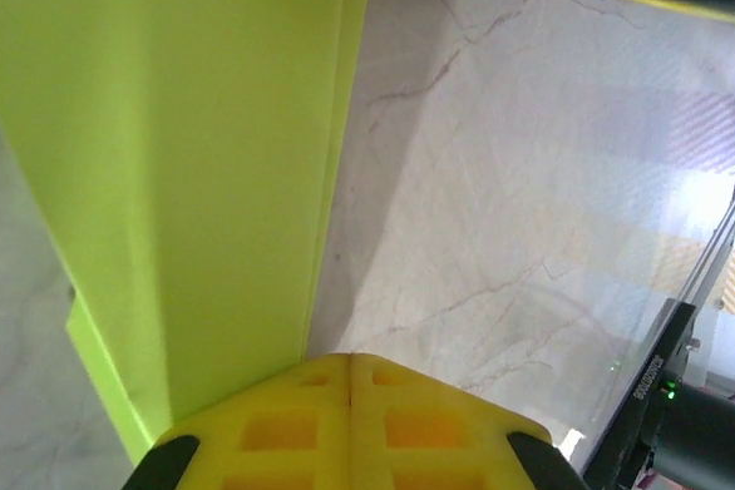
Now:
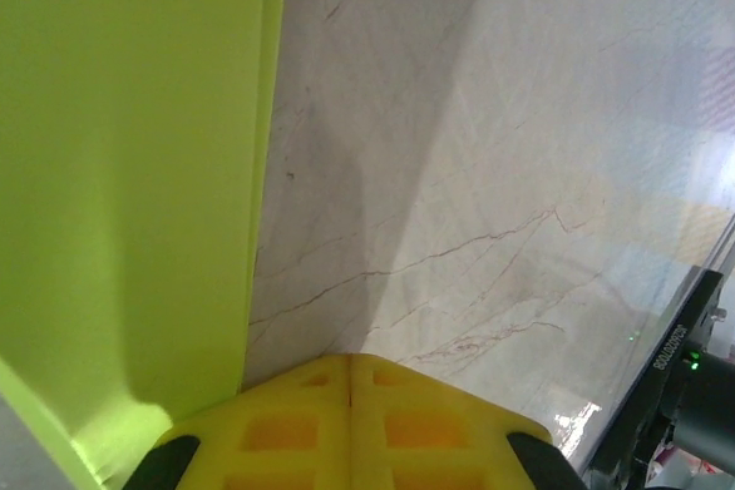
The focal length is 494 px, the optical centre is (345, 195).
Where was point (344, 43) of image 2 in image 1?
[380, 149]
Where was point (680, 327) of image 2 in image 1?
[657, 358]
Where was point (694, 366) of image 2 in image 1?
[670, 395]
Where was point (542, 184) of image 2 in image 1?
[532, 241]
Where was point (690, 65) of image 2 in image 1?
[659, 124]
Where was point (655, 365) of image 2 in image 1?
[635, 394]
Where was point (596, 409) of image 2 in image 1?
[581, 437]
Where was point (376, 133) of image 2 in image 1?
[402, 216]
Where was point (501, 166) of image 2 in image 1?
[498, 230]
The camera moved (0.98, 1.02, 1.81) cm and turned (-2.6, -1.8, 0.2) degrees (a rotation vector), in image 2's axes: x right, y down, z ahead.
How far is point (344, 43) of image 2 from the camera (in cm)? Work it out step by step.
Match in image 1: (380, 149)
Lens distortion: small
With the camera's turn undone = (380, 149) rotated by (2.6, 1.8, -0.2) degrees = (396, 126)
Disparity in y = 126 − 43 = 83 px
Pixels from centre = 126 − 195 = -69 px
Depth = (focal length × move down − pixels from centre × move ahead) ÷ disparity = (494 × 1.02 − (-69) × 1.81) ÷ 83 = (503.88 − (-124.89)) ÷ 83 = 628.77 ÷ 83 = 7.6 cm
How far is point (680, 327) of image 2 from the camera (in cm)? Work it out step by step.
Match in image 1: (657, 358)
Lens distortion: small
With the camera's turn undone = (657, 358) rotated by (2.6, 1.8, -0.2) degrees = (675, 335)
Disparity in y = 335 − 327 = 8 px, too small to triangulate
Depth by eye ≈ 31.9 cm
